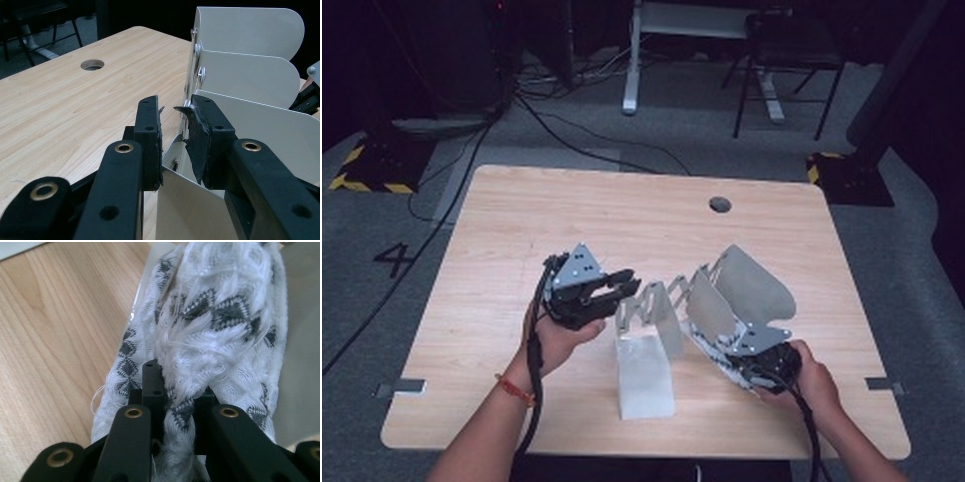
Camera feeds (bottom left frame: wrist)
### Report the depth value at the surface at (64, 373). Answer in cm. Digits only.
10.5

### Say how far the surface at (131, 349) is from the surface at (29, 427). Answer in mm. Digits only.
58

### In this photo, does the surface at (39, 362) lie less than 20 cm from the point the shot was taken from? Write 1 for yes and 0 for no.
1

